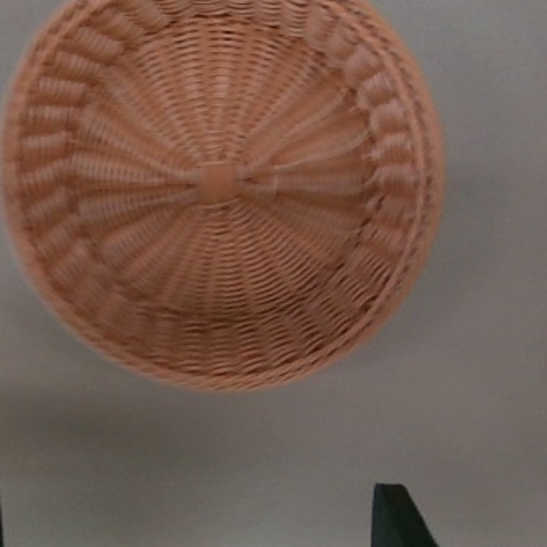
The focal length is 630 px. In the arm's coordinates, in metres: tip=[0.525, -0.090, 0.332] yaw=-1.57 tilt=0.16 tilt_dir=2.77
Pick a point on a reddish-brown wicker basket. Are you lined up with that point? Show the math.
Reddish-brown wicker basket: at (222, 163)
Going straight down, the gripper lands at: (245, 226)
Offset right in the picture ≈ -0.016 m
Offset up in the picture ≈ 0.046 m
Picture right, in the arm's axes = (cos(yaw), sin(yaw)) = (cos(-1.57), sin(-1.57)) = (0.001, -1.000)
Picture up, in the arm's axes = (-sin(yaw), cos(yaw)) = (1.000, 0.001)
Move = offset right × picture right + offset up × picture up = -0.016 × (0.001, -1.000) + 0.046 × (1.000, 0.001) = (0.046, 0.016) m
New position = tip + move = (0.525, -0.090) + (0.046, 0.016) = (0.571, -0.074) m
Length of the move = √(0.046² + 0.016²) = 0.049 m
Lined up (within 0.02 m)? 0.049 ≥ 0.02, so no
